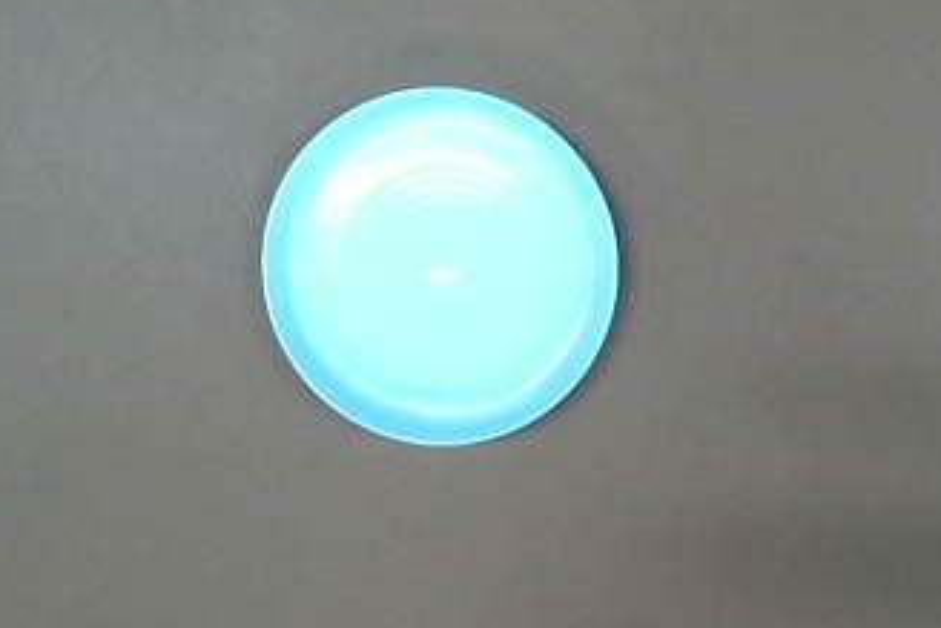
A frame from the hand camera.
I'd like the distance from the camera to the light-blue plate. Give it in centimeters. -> approximately 59.0 cm
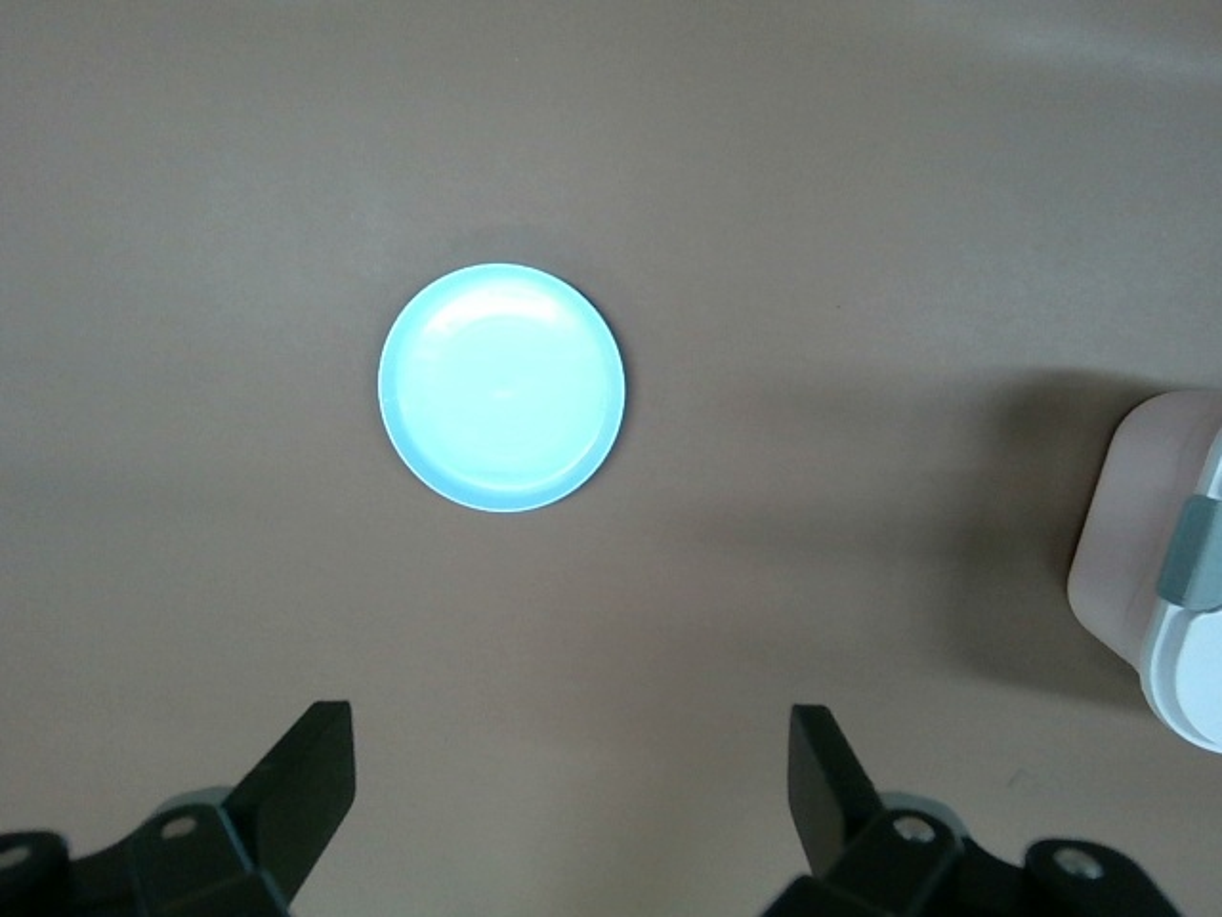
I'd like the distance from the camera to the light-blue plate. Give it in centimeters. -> approximately 56.5 cm
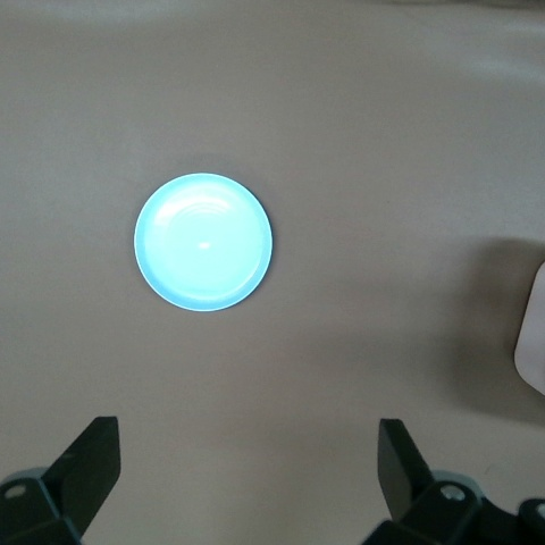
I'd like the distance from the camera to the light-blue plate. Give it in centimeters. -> approximately 60.7 cm
